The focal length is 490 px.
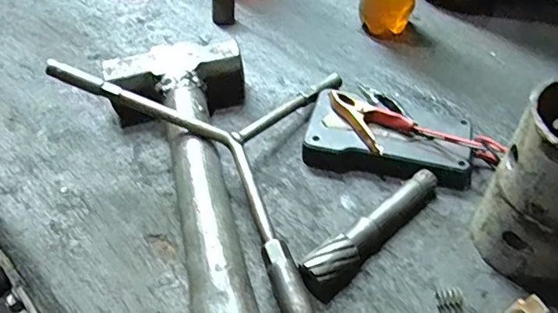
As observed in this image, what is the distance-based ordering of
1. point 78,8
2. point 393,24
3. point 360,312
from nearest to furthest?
point 360,312 → point 393,24 → point 78,8

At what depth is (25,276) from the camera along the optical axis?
311mm

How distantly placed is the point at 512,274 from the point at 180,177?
0.213m

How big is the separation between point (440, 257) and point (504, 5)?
375 millimetres

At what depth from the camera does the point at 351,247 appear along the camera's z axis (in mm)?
296

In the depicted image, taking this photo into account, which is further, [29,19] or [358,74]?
[29,19]

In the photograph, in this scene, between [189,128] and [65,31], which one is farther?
[65,31]

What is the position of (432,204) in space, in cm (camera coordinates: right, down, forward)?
(10.6, 3.3, 34.1)

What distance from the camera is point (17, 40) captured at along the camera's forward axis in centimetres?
51.2

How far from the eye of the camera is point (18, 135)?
15.72 inches

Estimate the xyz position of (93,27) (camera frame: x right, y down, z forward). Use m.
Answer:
(-0.194, -0.134, 0.515)

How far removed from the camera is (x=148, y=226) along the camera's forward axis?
1.093 feet

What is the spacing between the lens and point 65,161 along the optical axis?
37.9 centimetres

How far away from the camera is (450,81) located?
0.443 meters

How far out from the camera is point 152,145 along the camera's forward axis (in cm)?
39.1

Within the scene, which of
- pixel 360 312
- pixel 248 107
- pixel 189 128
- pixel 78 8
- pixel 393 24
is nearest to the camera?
pixel 360 312

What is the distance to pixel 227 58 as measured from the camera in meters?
0.398

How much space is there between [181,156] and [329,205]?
0.349 feet

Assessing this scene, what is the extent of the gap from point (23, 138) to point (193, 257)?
0.208 m

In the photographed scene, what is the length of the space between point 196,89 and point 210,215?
0.124 metres

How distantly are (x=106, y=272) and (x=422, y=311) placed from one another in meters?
0.192

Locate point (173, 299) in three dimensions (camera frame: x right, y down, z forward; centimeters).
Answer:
(-6.3, 8.5, 29.4)

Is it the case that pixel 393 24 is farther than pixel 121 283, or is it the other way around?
pixel 393 24
